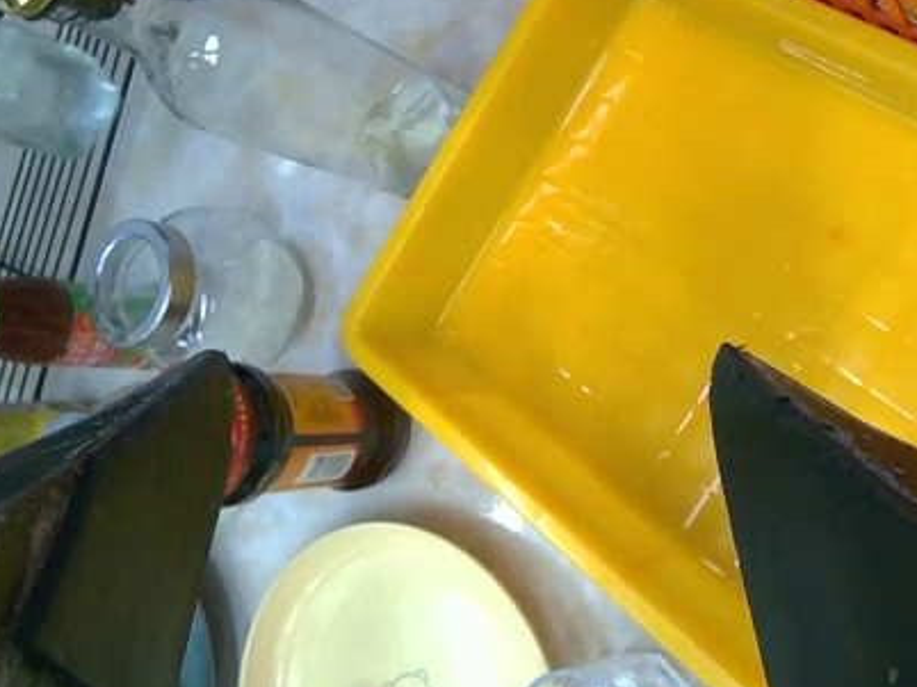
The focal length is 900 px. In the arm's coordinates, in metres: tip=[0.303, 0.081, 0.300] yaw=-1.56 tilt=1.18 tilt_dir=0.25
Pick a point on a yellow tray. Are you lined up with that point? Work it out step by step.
Yellow tray: pixel (696, 160)
Going straight down, the gripper lands at: (809, 429)
Error right in the image ≈ -0.042 m
Error up in the image ≈ 0.129 m
Image right, in the arm's axes = (cos(yaw), sin(yaw)) = (cos(-1.56), sin(-1.56)) = (0.011, -1.000)
Image up, in the arm's axes = (-sin(yaw), cos(yaw)) = (1.000, 0.011)
Move = error right × image right + error up × image up = -0.042 × (0.011, -1.000) + 0.129 × (1.000, 0.011) = (0.129, 0.043) m
Target = tip + move = (0.303, 0.081) + (0.129, 0.043) = (0.432, 0.124) m
Distance to move = √(0.129² + 0.043²) = 0.136 m
Lined up (within 0.02 m)? 0.136 ≥ 0.02, so no
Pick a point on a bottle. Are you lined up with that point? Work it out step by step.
Bottle: pixel (33, 320)
Going straight down, the gripper lands at: (809, 429)
Error right in the image ≈ -0.404 m
Error up in the image ≈ 0.065 m
Image right, in the arm's axes = (cos(yaw), sin(yaw)) = (cos(-1.56), sin(-1.56)) = (0.011, -1.000)
Image up, in the arm's axes = (-sin(yaw), cos(yaw)) = (1.000, 0.011)
Move = error right × image right + error up × image up = -0.404 × (0.011, -1.000) + 0.065 × (1.000, 0.011) = (0.061, 0.405) m
Target = tip + move = (0.303, 0.081) + (0.061, 0.405) = (0.364, 0.486) m
Distance to move = √(0.061² + 0.405²) = 0.410 m
Lined up (within 0.02 m)? 0.410 ≥ 0.02, so no
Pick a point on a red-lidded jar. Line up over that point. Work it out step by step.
Red-lidded jar: pixel (306, 432)
Going straight down, the gripper lands at: (809, 429)
Error right in the image ≈ -0.213 m
Error up in the image ≈ 0.000 m
Image right, in the arm's axes = (cos(yaw), sin(yaw)) = (cos(-1.56), sin(-1.56)) = (0.011, -1.000)
Image up, in the arm's axes = (-sin(yaw), cos(yaw)) = (1.000, 0.011)
Move = error right × image right + error up × image up = -0.213 × (0.011, -1.000) + 0.000 × (1.000, 0.011) = (-0.002, 0.213) m
Target = tip + move = (0.303, 0.081) + (-0.002, 0.213) = (0.301, 0.294) m
Distance to move = √((-0.002)² + 0.213²) = 0.213 m
Lined up to begin with (within 0.02 m)? 0.213 ≥ 0.02, so no
